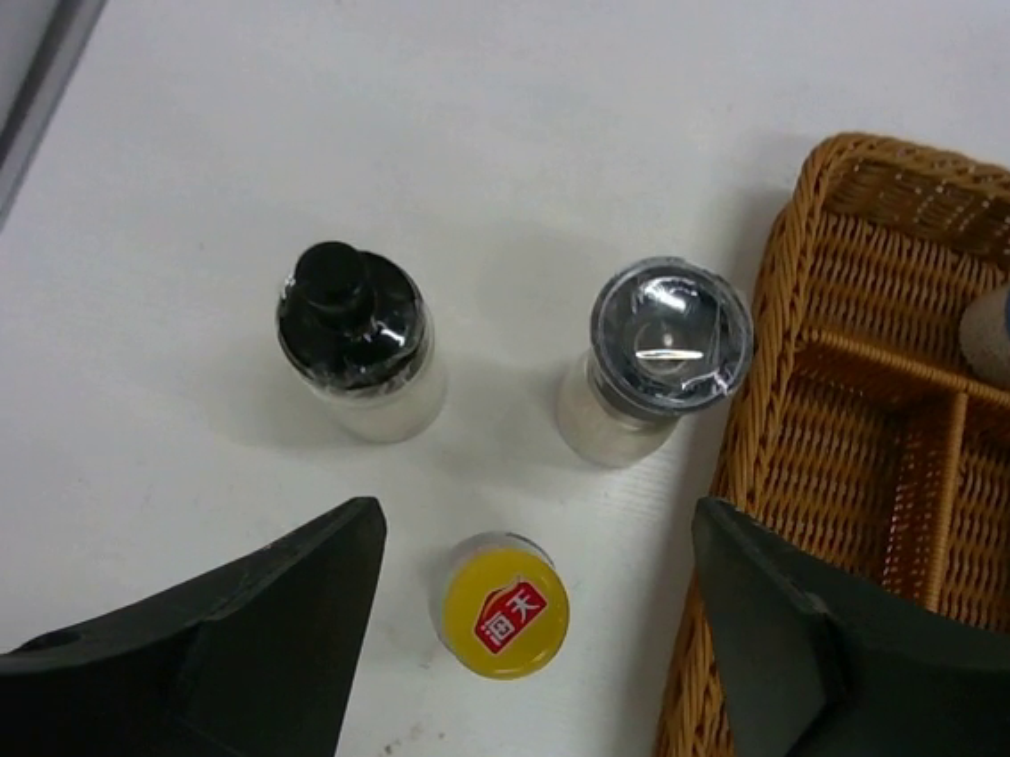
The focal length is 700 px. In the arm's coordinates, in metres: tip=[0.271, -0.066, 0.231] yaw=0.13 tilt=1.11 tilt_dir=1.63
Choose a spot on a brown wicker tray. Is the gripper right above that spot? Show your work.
Brown wicker tray: at (987, 503)
Where the gripper would land: (520, 531)
Offset right in the image ≈ 0.282 m
Offset up in the image ≈ 0.034 m
Image right, in the arm's axes = (cos(yaw), sin(yaw)) = (cos(0.13), sin(0.13)) = (0.992, 0.130)
Image up, in the arm's axes = (-sin(yaw), cos(yaw)) = (-0.130, 0.992)
Move = offset right × image right + offset up × image up = 0.282 × (0.992, 0.130) + 0.034 × (-0.130, 0.992) = (0.275, 0.070) m
New position = tip + move = (0.271, -0.066) + (0.275, 0.070) = (0.546, 0.004) m
Length of the move = √(0.275² + 0.070²) = 0.284 m
Lined up (within 0.02 m)? 0.284 ≥ 0.02, so no
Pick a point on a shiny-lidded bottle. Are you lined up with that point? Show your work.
Shiny-lidded bottle: at (353, 319)
Where the gripper would land: (520, 531)
Offset right in the image ≈ -0.057 m
Offset up in the image ≈ 0.082 m
Image right, in the arm's axes = (cos(yaw), sin(yaw)) = (cos(0.13), sin(0.13)) = (0.992, 0.130)
Image up, in the arm's axes = (-sin(yaw), cos(yaw)) = (-0.130, 0.992)
Move = offset right × image right + offset up × image up = -0.057 × (0.992, 0.130) + 0.082 × (-0.130, 0.992) = (-0.067, 0.074) m
New position = tip + move = (0.271, -0.066) + (-0.067, 0.074) = (0.204, 0.008) m
Length of the move = √((-0.067)² + 0.074²) = 0.100 m
Lined up (within 0.02 m)? 0.100 ≥ 0.02, so no
